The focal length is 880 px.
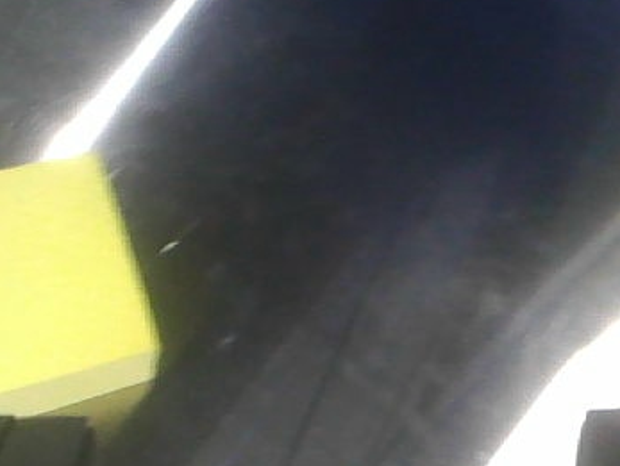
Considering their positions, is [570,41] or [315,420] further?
[570,41]

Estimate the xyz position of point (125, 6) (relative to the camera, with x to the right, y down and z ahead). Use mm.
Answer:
(-69, -86, 337)

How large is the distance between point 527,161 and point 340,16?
0.10m

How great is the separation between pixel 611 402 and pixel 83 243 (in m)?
0.19

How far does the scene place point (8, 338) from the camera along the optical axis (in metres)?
0.24

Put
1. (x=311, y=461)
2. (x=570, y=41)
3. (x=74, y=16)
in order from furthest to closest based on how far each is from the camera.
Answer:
(x=570, y=41)
(x=74, y=16)
(x=311, y=461)

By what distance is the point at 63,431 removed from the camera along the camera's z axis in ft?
0.33

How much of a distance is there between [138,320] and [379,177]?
0.403ft

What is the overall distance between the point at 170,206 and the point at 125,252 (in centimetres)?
6.0

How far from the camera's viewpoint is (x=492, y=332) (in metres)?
0.32

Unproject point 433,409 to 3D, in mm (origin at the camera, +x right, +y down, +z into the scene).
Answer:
(43, 62, 307)

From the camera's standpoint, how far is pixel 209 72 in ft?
1.10

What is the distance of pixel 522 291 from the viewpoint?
1.088ft

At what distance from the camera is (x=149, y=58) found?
33.2 centimetres

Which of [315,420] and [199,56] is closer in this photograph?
[315,420]

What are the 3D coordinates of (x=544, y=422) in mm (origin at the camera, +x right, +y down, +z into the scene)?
(83, 68, 313)

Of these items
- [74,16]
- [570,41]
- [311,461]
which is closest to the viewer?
[311,461]

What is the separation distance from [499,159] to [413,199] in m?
0.04

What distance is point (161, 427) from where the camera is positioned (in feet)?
0.94

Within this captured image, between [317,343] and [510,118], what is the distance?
0.417ft

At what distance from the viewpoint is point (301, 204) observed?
0.32 m

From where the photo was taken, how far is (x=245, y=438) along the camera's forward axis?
0.951ft

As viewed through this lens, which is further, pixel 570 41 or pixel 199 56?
pixel 570 41
